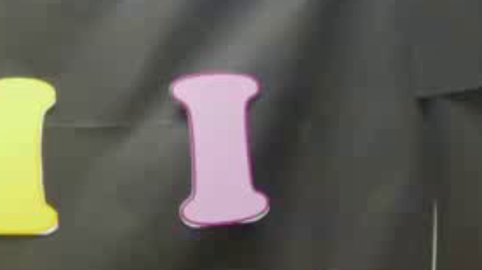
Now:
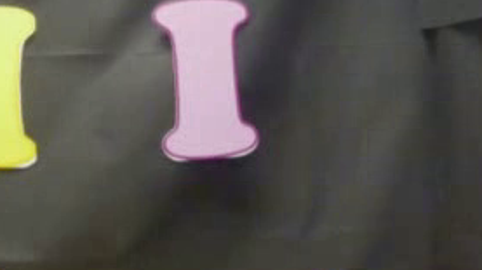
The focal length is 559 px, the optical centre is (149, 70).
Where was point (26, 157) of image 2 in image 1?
[48, 225]
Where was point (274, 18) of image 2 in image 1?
[282, 91]
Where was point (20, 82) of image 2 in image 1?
[40, 152]
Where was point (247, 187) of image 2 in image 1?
[259, 250]
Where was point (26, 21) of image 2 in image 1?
[47, 93]
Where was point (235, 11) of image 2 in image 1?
[247, 86]
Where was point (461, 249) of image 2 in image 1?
out of view
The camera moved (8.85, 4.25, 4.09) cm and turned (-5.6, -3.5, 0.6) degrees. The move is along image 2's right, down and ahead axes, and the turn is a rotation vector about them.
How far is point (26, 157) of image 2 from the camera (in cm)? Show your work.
Same point in image 1: (48, 225)
Lens distortion: too large to triangulate
Depth by eye ~ 88.7 cm
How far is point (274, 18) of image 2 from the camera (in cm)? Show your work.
Same point in image 1: (282, 91)
Lens distortion: too large to triangulate
Depth by eye ~ 94.1 cm
